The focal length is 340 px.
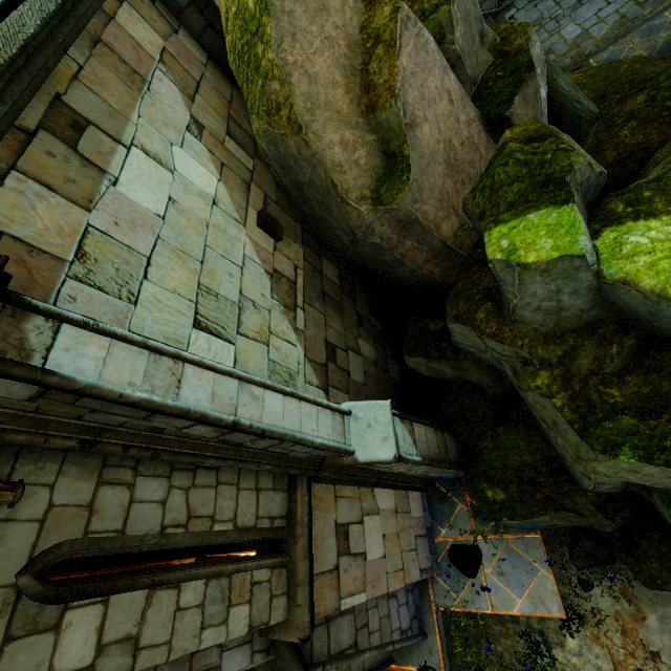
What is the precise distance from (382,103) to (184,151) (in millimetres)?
2837

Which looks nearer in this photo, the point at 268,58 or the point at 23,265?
the point at 23,265

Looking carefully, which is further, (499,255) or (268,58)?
(268,58)

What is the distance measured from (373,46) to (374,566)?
741 cm

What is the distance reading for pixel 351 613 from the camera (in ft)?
16.7

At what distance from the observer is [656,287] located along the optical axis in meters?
3.14

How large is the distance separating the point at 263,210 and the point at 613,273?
4.91m

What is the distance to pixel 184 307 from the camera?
12.8 feet

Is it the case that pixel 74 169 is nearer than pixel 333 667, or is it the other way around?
pixel 74 169

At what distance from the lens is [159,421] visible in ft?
8.67

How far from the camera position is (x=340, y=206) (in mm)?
4832

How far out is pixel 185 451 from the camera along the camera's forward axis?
304cm

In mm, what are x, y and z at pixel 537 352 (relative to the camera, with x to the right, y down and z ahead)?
(2608, 224, 4336)

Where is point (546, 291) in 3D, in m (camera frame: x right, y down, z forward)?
(2.35, -0.48, 3.72)

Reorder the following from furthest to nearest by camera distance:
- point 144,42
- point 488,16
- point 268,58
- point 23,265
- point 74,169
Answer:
1. point 488,16
2. point 144,42
3. point 268,58
4. point 74,169
5. point 23,265

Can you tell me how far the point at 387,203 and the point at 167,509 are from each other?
4.40 metres

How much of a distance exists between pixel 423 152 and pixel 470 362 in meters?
3.42

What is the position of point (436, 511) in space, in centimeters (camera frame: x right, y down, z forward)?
(216, 375, 717)

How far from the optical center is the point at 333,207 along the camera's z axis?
4.99m

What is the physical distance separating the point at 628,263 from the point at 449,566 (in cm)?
631

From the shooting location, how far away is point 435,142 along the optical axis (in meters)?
4.81

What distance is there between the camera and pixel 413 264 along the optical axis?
550 centimetres

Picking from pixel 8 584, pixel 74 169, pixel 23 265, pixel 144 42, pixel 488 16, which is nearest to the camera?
pixel 8 584
